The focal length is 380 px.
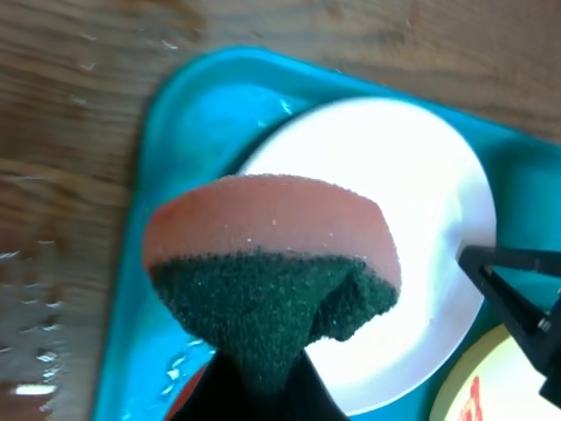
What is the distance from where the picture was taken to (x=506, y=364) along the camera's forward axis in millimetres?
304

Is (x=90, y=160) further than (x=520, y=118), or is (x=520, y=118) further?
(x=520, y=118)

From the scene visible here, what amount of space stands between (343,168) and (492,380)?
0.720 ft

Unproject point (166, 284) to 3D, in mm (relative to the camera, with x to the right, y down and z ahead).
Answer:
(-22, 14, 71)

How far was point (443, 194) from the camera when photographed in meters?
0.246

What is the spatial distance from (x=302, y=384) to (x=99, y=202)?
15.6 cm

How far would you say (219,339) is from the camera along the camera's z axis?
70mm

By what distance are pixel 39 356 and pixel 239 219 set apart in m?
0.183

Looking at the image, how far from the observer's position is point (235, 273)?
67 millimetres

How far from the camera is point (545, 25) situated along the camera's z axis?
10.22 inches

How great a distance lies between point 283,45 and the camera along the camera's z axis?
0.202 meters

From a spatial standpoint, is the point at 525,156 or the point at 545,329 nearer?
the point at 545,329

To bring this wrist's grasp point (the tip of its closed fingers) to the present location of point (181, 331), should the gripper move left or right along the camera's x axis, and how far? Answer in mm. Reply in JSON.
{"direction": "left", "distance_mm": 49}

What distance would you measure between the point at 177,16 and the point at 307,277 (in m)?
0.164

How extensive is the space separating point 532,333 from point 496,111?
14.1 cm

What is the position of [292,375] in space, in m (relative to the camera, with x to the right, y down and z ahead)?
(0.002, 0.029, 0.067)

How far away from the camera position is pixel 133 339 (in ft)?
0.660

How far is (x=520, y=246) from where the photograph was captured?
0.947 feet

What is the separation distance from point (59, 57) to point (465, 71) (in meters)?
0.232

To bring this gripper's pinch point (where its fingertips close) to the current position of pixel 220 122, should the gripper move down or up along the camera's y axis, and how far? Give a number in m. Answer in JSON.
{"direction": "up", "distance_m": 0.079}

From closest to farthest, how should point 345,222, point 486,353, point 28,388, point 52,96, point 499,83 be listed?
point 345,222 < point 52,96 < point 28,388 < point 499,83 < point 486,353

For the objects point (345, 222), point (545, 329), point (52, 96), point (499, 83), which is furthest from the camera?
point (499, 83)

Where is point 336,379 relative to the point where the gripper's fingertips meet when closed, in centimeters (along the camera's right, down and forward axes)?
(4.3, 7.8, 15.7)

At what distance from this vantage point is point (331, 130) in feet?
0.692

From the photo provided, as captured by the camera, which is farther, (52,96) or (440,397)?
(440,397)

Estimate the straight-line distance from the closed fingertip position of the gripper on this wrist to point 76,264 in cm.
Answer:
13.4

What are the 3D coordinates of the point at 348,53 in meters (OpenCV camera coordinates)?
(0.038, -0.088, 0.215)
